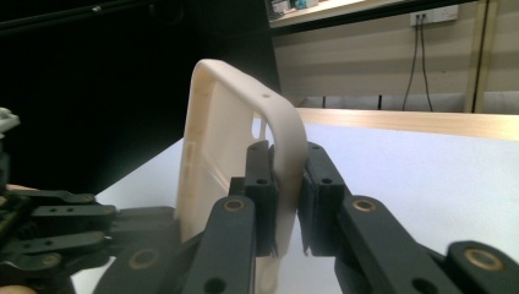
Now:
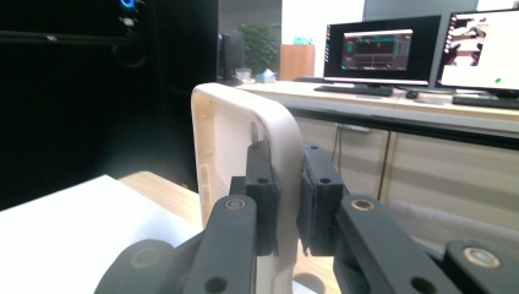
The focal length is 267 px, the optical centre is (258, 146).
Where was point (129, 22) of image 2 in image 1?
out of view
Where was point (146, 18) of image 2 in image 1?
out of view
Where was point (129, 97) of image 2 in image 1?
[179, 57]
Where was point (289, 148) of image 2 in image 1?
moved
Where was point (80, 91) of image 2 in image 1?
[135, 60]
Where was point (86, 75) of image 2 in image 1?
[135, 42]
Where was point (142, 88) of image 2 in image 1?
[189, 45]
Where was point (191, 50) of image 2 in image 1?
out of view
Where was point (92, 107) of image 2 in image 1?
[150, 74]
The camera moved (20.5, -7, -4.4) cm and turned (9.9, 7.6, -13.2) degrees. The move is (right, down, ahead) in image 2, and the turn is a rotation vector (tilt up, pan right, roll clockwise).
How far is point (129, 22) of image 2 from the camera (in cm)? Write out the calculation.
Match in image 1: out of view, so can't triangulate
Depth ≈ 142.2 cm
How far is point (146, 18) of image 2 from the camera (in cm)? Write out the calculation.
Match in image 1: out of view, so can't triangulate
Depth ≈ 143.1 cm
